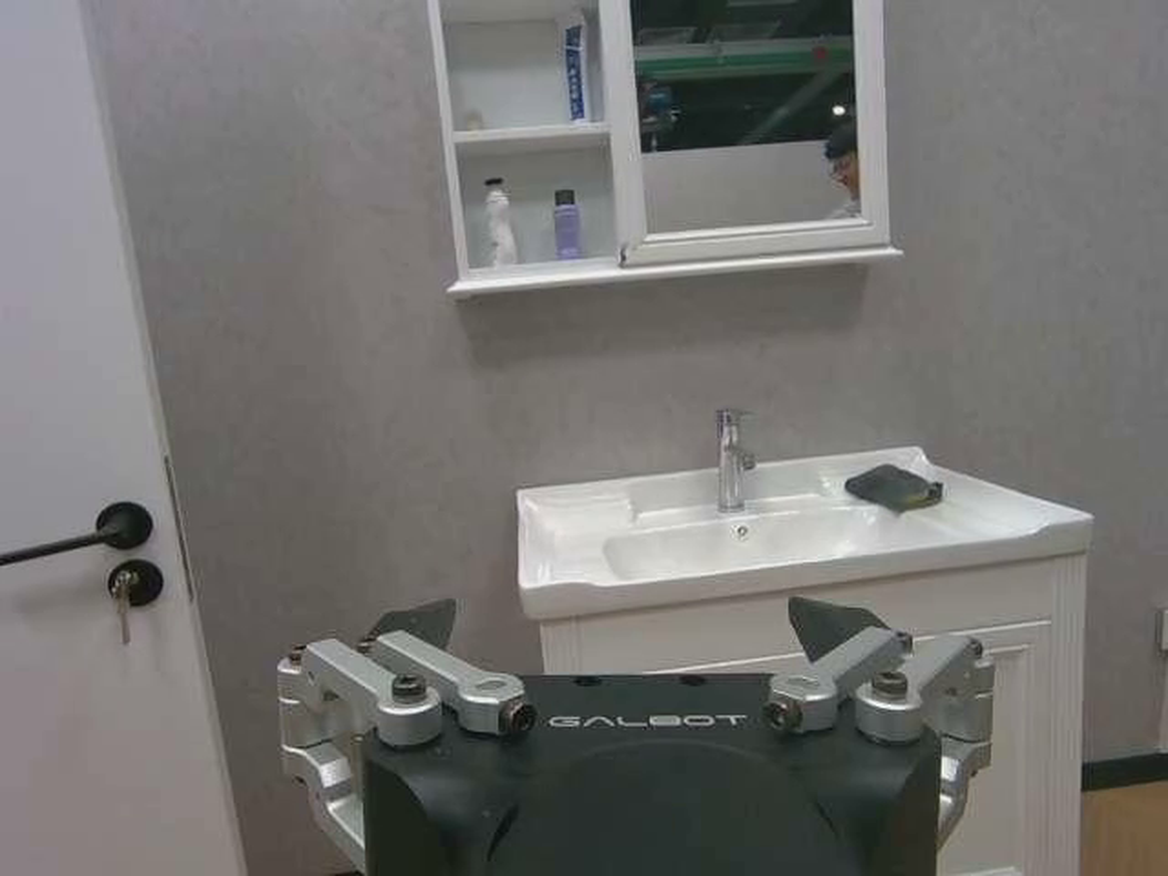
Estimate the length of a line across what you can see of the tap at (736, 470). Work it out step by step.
True size ≈ 18.0 cm
Endpoints: (736, 411), (736, 511)
Size in the image = 511 - 411 = 100 px
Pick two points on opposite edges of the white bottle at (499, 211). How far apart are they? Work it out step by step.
True size ≈ 13.7 cm
Endpoints: (496, 177), (505, 264)
Size in the image = √((505 - 496)² + (264 - 177)²) = 87 px
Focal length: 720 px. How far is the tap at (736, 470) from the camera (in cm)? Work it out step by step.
Depth = focal length · true size / size in the image = 720 · 18.0 / 100 = 129.6 cm
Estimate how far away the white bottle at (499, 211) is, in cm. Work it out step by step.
Depth = focal length · true size / size in the image = 720 · 13.7 / 87 = 113.4 cm
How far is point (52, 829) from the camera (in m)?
0.759
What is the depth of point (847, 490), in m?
1.289
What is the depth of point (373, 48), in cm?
116.8
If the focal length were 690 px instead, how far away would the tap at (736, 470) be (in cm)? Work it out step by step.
Depth = focal length · true size / size in the image = 690 · 18.0 / 100 = 124.2 cm
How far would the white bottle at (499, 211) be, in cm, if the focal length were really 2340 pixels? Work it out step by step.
Depth = focal length · true size / size in the image = 2340 · 13.7 / 87 = 368.5 cm
